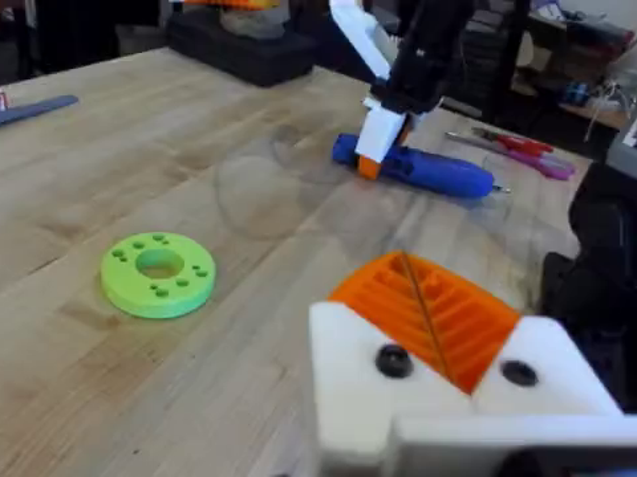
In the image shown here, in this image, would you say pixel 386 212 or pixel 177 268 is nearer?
pixel 177 268

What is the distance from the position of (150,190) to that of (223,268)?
0.455 feet

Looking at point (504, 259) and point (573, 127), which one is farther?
point (573, 127)

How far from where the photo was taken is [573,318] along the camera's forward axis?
1.446 feet

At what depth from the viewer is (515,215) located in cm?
63.1

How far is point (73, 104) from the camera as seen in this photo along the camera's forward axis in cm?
61.4

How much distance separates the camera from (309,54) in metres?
0.883

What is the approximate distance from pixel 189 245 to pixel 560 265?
1.270ft

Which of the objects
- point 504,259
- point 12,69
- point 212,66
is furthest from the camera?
point 12,69

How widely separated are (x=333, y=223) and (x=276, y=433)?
0.857 feet

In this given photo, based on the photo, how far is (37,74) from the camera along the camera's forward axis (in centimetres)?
252.9

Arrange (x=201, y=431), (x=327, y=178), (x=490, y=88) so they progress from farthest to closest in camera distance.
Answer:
(x=490, y=88), (x=327, y=178), (x=201, y=431)

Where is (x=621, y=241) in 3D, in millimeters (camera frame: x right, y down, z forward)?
(239, 3, 398)

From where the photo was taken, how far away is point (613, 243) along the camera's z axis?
1.319ft

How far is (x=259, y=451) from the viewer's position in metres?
0.293

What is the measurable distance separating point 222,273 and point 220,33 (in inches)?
21.79

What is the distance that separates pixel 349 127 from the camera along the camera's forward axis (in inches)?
29.43

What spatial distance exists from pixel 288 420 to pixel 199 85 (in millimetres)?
597

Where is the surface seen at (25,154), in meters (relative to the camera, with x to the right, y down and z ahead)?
(-0.312, -0.090, 0.496)

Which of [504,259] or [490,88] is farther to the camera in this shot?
[490,88]

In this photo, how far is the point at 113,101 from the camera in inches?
25.46

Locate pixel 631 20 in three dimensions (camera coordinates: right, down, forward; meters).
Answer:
(1.207, -0.846, 1.964)

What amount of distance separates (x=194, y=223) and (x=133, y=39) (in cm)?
226.1
